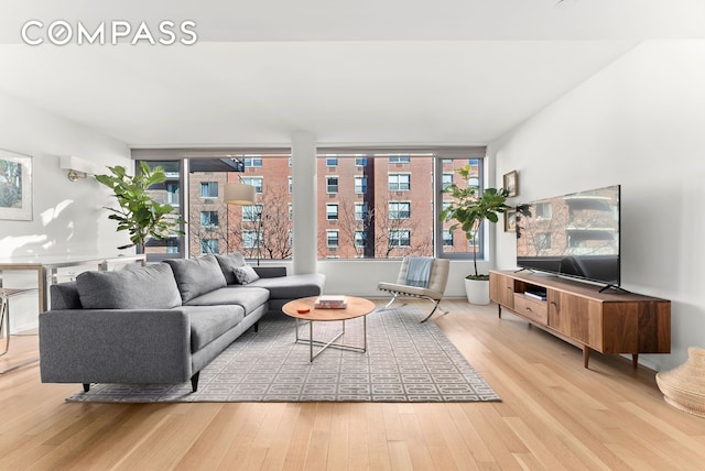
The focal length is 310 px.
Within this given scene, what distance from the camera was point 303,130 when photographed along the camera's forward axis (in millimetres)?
4801

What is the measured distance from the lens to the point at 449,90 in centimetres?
342

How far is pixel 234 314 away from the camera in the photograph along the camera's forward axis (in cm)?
278

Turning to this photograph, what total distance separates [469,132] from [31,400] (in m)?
5.57

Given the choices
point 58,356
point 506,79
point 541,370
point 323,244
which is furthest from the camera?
point 323,244

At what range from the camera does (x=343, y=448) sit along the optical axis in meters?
1.62

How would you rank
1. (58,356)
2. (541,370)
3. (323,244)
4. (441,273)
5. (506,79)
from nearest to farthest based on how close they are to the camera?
(58,356), (541,370), (506,79), (441,273), (323,244)

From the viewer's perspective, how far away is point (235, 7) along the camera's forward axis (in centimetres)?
177

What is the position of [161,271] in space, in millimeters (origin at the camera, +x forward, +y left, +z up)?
(2887, 1757, -329)

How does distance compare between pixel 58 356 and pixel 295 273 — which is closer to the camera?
pixel 58 356

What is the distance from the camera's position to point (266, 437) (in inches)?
67.8

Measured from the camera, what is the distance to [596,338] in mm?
2373

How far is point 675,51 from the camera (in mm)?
2354

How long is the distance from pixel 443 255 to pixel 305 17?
14.7 feet

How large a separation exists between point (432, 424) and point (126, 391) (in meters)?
2.12

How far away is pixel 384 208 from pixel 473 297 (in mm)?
2075

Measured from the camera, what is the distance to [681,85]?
2.32 m

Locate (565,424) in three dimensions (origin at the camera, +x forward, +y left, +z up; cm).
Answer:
(182, -124, -109)

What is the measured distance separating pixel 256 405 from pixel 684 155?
350 centimetres

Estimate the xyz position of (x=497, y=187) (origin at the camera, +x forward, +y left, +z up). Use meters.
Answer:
(5.24, -2.42, 0.80)

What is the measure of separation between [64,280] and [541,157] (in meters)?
6.26

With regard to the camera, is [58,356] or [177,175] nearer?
[58,356]

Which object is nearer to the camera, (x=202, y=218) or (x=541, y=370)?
(x=541, y=370)
